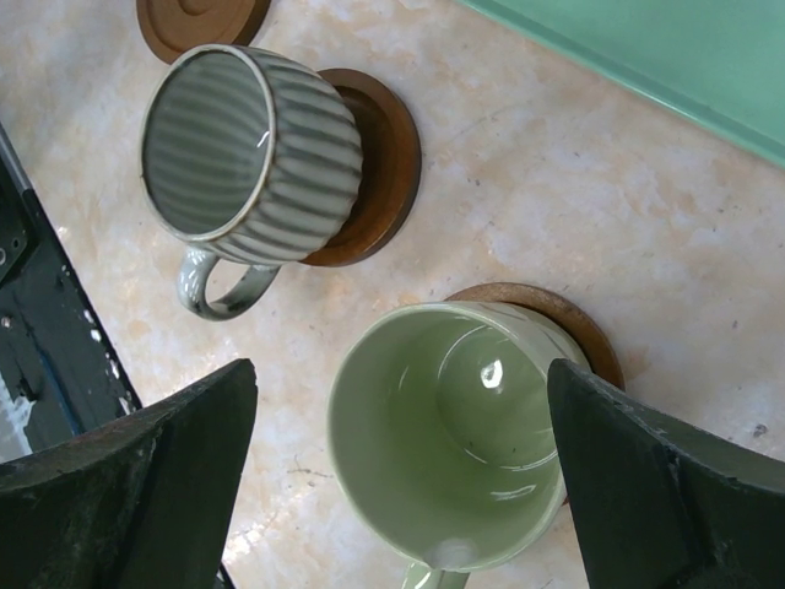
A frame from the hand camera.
[request] gripper to the pale green cup: go left or go right?
[reply] Looks like right.
[request] tool tip to the coaster at (391, 153), distance please
[reply] Estimated at 16.1 cm.
